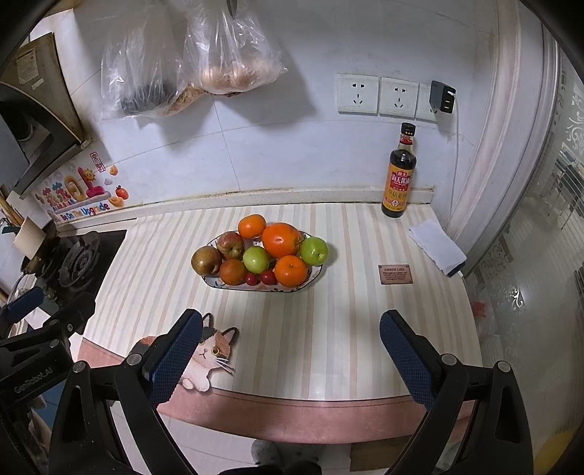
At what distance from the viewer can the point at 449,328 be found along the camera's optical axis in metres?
0.343

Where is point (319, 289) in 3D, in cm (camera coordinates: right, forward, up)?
(5.7, 43.8, -8.0)

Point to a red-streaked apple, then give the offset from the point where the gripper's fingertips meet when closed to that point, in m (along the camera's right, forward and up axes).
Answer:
[230, 244], offset (-0.125, 0.325, 0.044)

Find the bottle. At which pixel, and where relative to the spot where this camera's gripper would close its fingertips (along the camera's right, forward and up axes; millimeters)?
(399, 175), offset (237, 306, 196)

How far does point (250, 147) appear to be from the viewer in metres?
0.485

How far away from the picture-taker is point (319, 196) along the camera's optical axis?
0.577 meters

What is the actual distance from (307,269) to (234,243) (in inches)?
6.29

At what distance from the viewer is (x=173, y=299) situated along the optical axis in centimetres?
45.5

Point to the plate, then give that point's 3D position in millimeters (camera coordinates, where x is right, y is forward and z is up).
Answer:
(313, 275), at (43, 431, -52)

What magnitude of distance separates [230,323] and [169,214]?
17.36 inches

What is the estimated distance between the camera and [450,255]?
42.3 cm

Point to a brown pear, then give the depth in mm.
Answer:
[206,260], 417 mm

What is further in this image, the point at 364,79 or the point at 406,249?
the point at 406,249

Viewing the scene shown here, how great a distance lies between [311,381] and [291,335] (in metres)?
0.093

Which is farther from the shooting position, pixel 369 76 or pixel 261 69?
pixel 369 76

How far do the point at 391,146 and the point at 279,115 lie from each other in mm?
263

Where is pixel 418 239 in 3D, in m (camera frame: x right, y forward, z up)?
(0.295, 0.466, 0.021)

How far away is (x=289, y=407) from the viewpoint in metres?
0.304

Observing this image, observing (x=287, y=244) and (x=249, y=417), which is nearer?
(x=249, y=417)

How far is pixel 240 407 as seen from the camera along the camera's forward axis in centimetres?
30.8

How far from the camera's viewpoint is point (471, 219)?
1.348 feet
